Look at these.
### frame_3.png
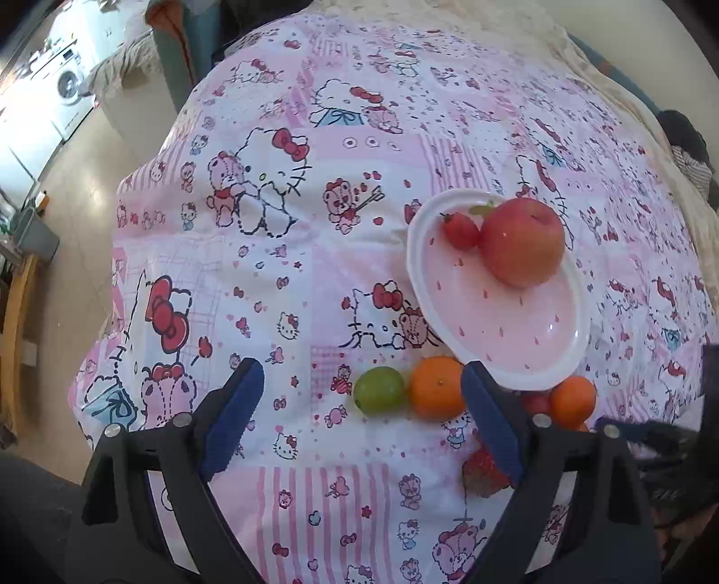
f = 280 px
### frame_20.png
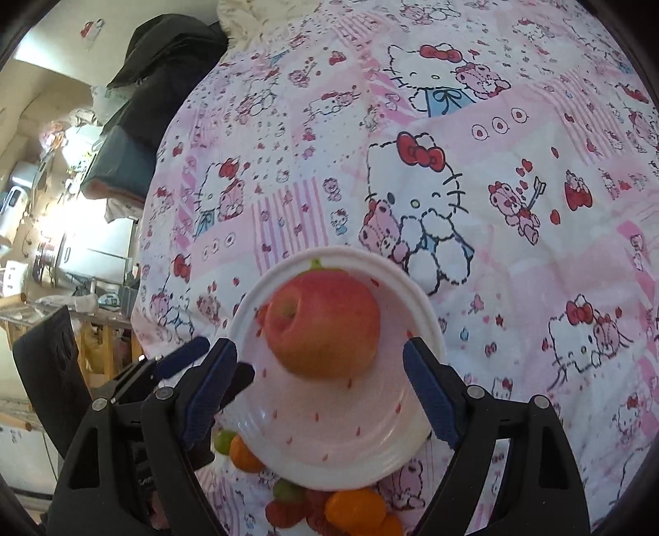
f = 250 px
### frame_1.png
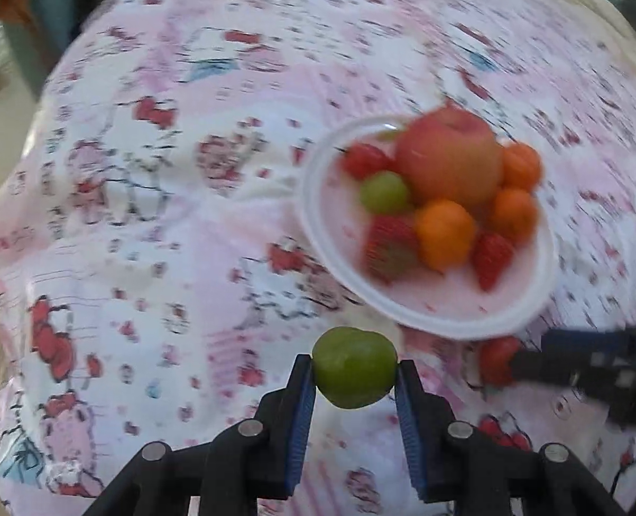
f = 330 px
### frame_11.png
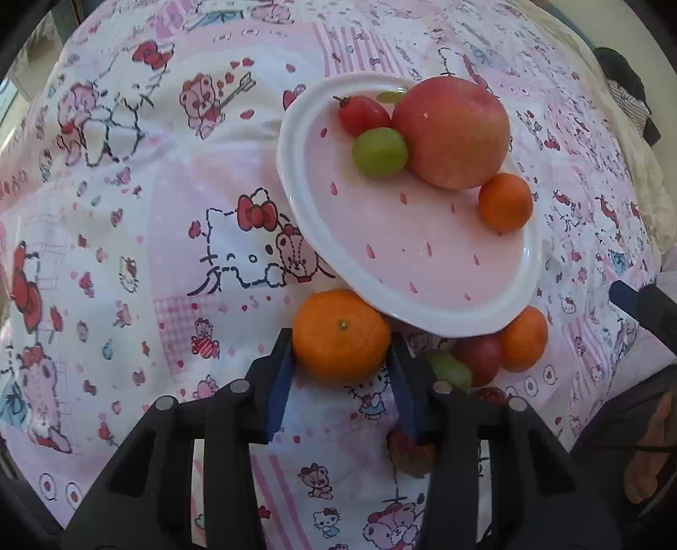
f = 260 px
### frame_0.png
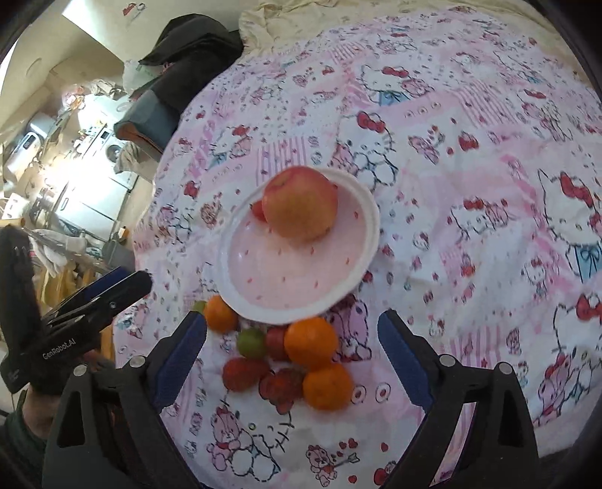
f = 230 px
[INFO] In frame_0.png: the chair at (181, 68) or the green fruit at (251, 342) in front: green fruit
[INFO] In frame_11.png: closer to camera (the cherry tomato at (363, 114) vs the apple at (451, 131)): apple
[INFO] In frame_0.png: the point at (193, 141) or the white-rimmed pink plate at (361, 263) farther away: point at (193, 141)
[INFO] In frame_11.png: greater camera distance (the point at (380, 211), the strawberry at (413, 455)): point at (380, 211)
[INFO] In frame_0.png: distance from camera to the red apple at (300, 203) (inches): 8.6
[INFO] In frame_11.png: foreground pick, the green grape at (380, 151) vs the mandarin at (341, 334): mandarin
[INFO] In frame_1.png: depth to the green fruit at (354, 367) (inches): 4.2
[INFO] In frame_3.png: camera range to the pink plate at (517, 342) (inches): 8.3
